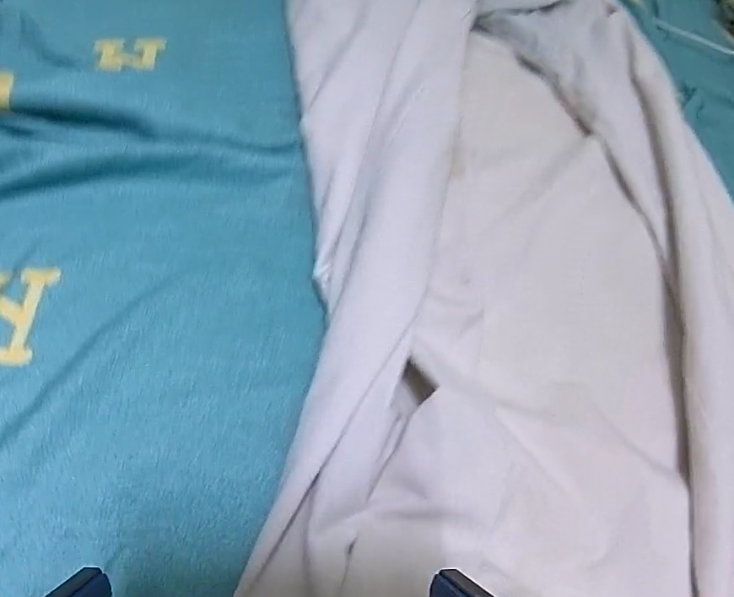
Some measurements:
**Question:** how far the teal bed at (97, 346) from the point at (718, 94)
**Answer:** 59.8 cm.

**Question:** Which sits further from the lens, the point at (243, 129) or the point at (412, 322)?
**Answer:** The point at (243, 129).

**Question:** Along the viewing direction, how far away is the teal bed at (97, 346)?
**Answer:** 23.3 cm.

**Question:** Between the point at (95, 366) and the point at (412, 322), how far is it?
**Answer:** 12.3 cm.

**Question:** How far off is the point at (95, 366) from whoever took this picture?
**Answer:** 22.9 cm.

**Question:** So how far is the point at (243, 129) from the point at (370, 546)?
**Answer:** 20.0 cm.

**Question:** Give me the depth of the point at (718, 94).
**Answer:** 53.9 cm.

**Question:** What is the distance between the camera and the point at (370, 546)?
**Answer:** 19.9 cm.

